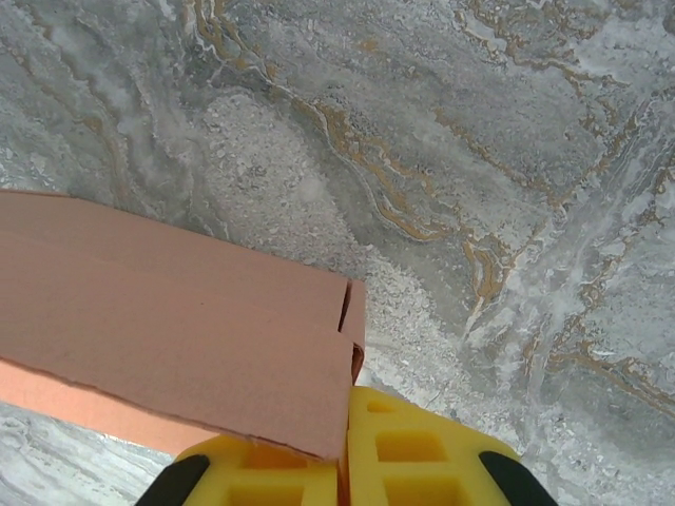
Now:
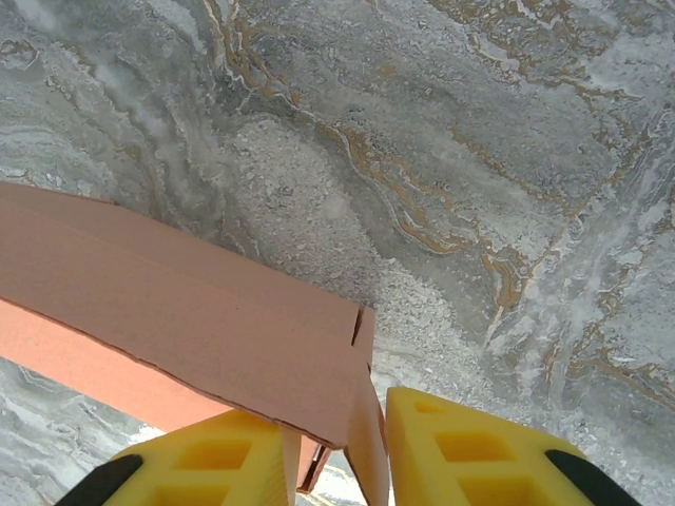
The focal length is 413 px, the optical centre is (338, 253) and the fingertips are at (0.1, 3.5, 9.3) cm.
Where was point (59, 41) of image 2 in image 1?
out of view
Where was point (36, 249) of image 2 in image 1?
out of view
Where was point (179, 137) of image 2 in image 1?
[144, 110]
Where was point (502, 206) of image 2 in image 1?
[485, 192]
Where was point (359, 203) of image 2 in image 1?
[336, 186]
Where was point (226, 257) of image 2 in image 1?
[193, 242]
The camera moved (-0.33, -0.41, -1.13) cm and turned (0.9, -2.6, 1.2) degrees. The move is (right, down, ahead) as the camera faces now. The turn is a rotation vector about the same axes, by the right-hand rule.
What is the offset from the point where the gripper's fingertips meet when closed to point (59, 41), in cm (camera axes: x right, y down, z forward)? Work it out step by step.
Same point in image 1: out of view, so can't triangulate
Estimated depth ≈ 22.4 cm
Right of the camera ≈ -15.3 cm
Down from the camera ≈ -11.6 cm
Offset = (right, down, depth) - fingertips = (-15.3, -11.6, 22.4) - (0.1, 3.5, 9.3) = (-15.4, -15.1, 13.1) cm
If I closed now, would that point be between the fingertips? no
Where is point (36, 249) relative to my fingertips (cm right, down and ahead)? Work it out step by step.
Same point in image 1: out of view, so can't triangulate
Estimated depth ≈ 10.3 cm
Right of the camera = (x - centre x) × depth / focal length = (36 - 338) × 10.3 / 413 = -7.5 cm
Down from the camera = (y - centre y) × depth / focal length = (249 - 253) × 10.3 / 413 = -0.1 cm
Offset = (right, down, depth) - fingertips = (-7.5, -0.1, 10.3) - (0.1, 3.5, 9.3) = (-7.6, -3.6, 1.0) cm
If I closed now, would that point be between the fingertips? no
